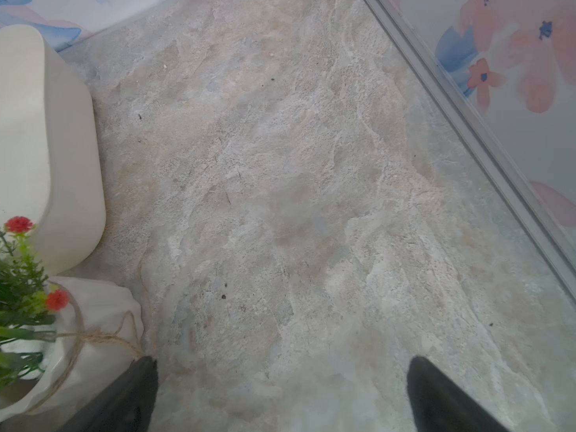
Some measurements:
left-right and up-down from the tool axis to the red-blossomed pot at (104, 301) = left by 16.2 centimeters, down by 7.6 centimeters
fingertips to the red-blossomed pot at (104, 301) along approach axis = 11.5 centimeters
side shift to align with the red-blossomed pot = left by 16.2 centimeters
